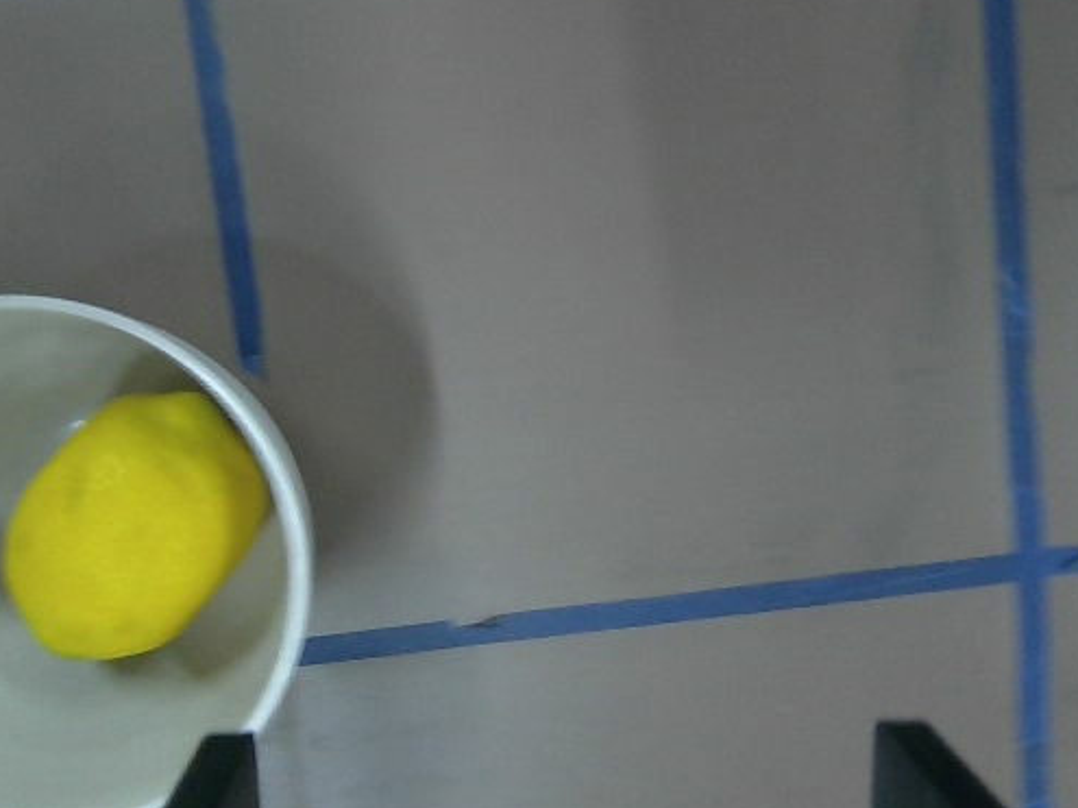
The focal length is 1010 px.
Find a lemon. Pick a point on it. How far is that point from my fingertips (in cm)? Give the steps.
Where the fingertips would meet: at (558, 753), depth ≈ 16.0 cm
Lemon: at (142, 515), depth ≈ 29.4 cm
Forward = object depth − fingertip depth = 29.4 − 16.0 = 13.4 cm
Right of the fingertips ≈ -11.1 cm
Down from the fingertips ≈ -2.1 cm
Straight-line distance = √(forward² + right² + down²) = √(13.4² + (-11.1)² + (-2.1)²) = 17.5 cm
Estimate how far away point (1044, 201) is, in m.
0.315
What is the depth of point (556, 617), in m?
0.343
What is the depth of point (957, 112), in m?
0.312
